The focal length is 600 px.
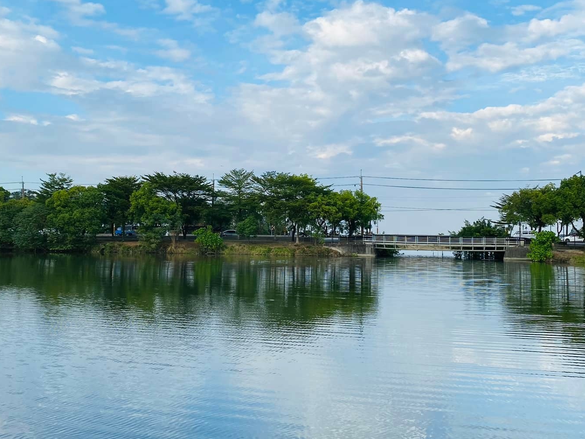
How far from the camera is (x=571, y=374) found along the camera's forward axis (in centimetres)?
1129

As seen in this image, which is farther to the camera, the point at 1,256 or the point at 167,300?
the point at 1,256

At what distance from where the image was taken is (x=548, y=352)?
1326 cm

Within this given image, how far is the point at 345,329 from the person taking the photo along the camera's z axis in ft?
52.8

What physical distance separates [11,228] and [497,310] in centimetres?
5170

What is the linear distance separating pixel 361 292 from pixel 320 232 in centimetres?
3787

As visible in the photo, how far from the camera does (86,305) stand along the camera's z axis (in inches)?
767

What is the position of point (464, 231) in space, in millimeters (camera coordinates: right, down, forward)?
(20268, 1421, 71960)

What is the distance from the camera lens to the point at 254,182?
217 ft

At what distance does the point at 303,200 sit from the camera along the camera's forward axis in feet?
204

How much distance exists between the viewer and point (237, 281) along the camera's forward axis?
3076 centimetres

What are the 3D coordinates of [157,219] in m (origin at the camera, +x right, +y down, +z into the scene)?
(-13.60, -0.01, 59.61)

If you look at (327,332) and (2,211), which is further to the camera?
(2,211)

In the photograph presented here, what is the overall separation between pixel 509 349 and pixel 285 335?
16.9ft

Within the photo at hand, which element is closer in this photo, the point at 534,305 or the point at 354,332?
the point at 354,332

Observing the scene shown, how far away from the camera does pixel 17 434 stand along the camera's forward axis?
7.43m

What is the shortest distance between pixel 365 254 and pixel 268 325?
47459 millimetres

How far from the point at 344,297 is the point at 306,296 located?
5.06 ft

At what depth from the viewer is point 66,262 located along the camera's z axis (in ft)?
151

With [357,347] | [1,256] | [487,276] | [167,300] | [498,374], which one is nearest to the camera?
[498,374]

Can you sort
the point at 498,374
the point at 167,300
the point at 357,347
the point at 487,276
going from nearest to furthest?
1. the point at 498,374
2. the point at 357,347
3. the point at 167,300
4. the point at 487,276

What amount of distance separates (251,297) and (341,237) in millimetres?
44985

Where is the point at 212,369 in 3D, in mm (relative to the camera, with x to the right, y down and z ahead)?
(-1480, 2760, 11051)
